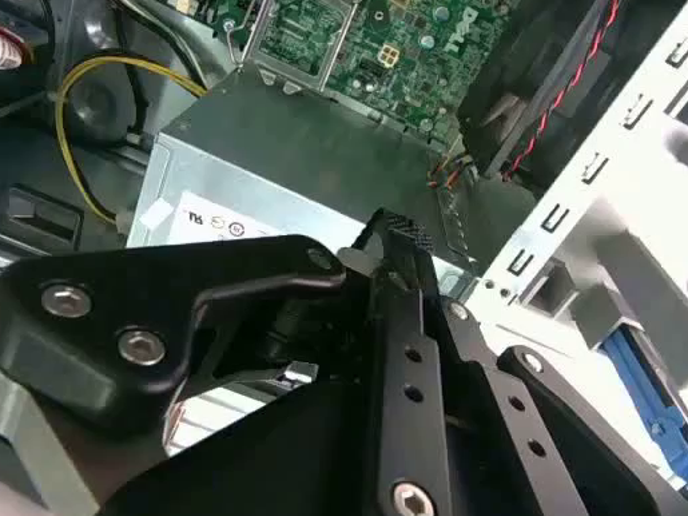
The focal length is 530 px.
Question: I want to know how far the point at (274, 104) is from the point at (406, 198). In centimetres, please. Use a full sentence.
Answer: The actual distance between the point at (274, 104) and the point at (406, 198) is close to 8.9 cm.

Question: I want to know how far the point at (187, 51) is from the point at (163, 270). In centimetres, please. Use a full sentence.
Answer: The actual distance between the point at (187, 51) and the point at (163, 270) is close to 27.0 cm.

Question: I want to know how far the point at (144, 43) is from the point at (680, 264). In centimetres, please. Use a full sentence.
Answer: The actual distance between the point at (144, 43) and the point at (680, 264) is close to 40.0 cm.

